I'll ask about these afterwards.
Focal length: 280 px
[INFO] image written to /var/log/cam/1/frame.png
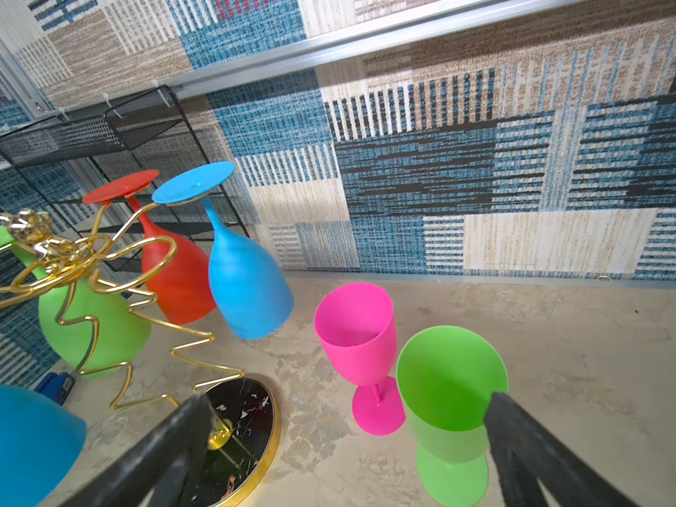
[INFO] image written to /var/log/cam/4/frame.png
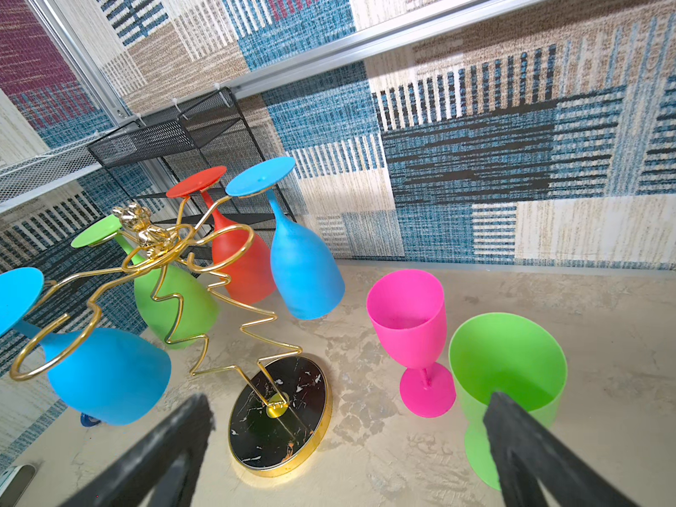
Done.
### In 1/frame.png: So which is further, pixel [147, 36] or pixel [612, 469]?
pixel [147, 36]

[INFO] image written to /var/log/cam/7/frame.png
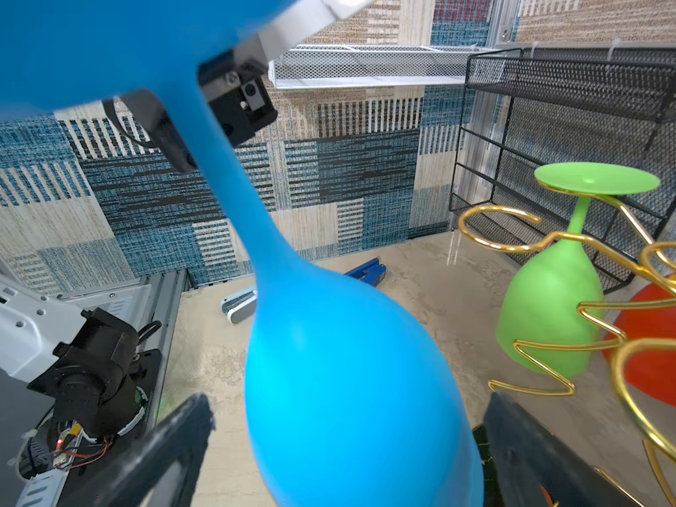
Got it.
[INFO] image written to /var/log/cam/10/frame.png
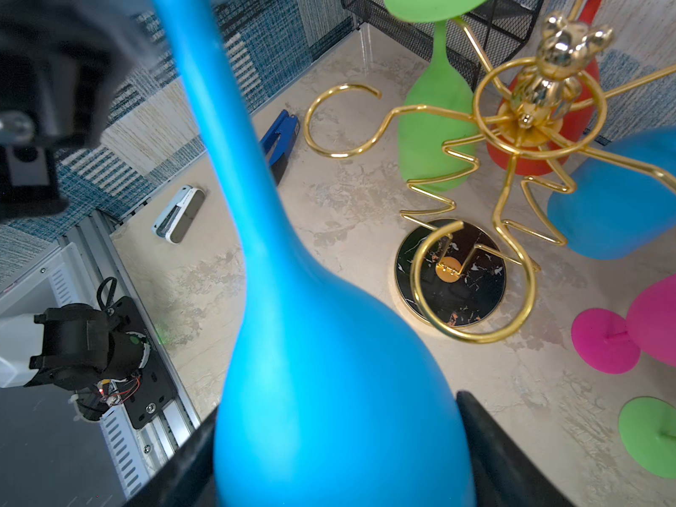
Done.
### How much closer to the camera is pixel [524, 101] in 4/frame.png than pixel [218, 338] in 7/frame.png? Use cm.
12.3 cm

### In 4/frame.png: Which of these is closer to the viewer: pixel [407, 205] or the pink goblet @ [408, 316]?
the pink goblet @ [408, 316]

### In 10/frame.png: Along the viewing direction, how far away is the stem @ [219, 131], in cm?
5.5 cm

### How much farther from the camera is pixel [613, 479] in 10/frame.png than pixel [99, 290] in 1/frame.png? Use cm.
7.7 cm

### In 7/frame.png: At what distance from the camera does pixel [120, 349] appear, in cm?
33.5 cm

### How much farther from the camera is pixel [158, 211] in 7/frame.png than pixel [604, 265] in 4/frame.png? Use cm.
13.1 cm

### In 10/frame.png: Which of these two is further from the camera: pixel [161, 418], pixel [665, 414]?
pixel [161, 418]

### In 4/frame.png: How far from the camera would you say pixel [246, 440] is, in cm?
39.9 cm

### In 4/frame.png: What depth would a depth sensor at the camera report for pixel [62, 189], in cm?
64.8 cm

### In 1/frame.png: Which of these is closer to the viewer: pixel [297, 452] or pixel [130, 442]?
pixel [297, 452]

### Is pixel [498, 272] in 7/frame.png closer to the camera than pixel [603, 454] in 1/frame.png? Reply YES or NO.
NO

